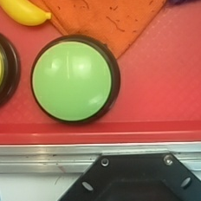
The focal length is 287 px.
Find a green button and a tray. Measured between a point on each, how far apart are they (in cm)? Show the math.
Green button: at (73, 80), depth ≈ 25.1 cm
Tray: at (195, 101), depth ≈ 28.9 cm
Offset across the image ≈ 11.9 cm
Depth offset = 28.9 − 25.1 = 3.8 cm
Distance = √(offset across the image² + depth offset²) = √(11.9² + 3.8²) = 12.5 cm
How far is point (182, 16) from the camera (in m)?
0.291
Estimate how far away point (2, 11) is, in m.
0.290
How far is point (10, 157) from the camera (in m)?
0.285
